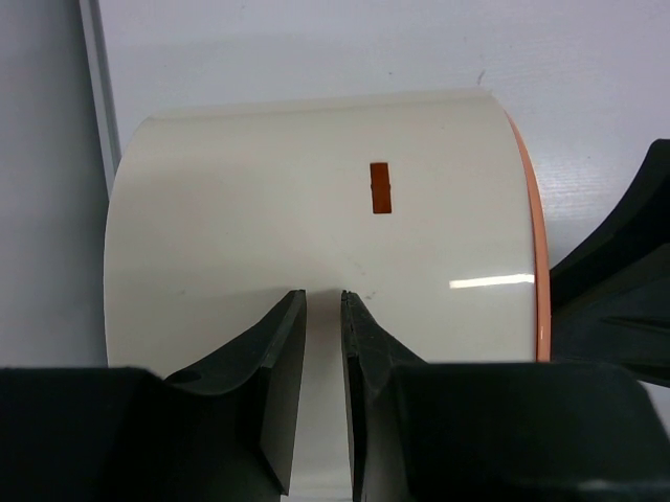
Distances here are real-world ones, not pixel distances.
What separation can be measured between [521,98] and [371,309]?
0.327 metres

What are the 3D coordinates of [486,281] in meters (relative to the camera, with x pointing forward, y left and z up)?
(0.148, -0.053, -0.011)

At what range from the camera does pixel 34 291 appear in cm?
38.0

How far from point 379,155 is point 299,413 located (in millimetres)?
102

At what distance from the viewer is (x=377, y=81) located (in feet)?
1.247

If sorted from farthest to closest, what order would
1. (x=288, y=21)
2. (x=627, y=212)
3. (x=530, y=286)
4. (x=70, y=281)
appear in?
1. (x=70, y=281)
2. (x=288, y=21)
3. (x=627, y=212)
4. (x=530, y=286)

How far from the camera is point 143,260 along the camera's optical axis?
5.94 inches

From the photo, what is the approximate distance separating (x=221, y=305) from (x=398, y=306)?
2.55 inches

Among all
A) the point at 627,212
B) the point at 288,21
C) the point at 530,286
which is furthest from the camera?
the point at 288,21

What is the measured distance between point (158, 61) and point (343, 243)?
1.089ft

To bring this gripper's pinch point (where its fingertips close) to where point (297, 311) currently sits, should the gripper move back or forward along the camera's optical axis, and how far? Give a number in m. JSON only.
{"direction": "back", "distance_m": 0.025}

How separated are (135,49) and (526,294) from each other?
0.398m

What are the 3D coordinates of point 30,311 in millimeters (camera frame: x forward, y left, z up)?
(376, 285, -55)

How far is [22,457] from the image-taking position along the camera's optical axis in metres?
0.029

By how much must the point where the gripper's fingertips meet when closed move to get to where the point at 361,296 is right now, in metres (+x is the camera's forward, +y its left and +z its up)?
(0.000, -0.015, 0.002)

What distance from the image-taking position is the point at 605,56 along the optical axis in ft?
1.241

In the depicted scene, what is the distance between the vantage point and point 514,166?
15.3cm

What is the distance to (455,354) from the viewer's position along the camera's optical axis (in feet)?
0.491

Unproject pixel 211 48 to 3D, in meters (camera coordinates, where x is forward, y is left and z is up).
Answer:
(0.376, 0.117, 0.187)

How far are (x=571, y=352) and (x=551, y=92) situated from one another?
0.971 feet

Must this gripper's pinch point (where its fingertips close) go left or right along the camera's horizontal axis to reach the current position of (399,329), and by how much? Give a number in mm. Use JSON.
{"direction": "right", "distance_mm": 29}

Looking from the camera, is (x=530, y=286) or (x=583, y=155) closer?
(x=530, y=286)

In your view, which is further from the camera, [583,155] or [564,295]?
[583,155]

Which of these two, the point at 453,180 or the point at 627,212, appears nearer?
the point at 453,180

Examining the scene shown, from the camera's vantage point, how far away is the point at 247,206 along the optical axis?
0.499 feet

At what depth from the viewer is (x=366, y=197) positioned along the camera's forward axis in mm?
152

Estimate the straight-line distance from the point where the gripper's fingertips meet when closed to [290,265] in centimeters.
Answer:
1.7
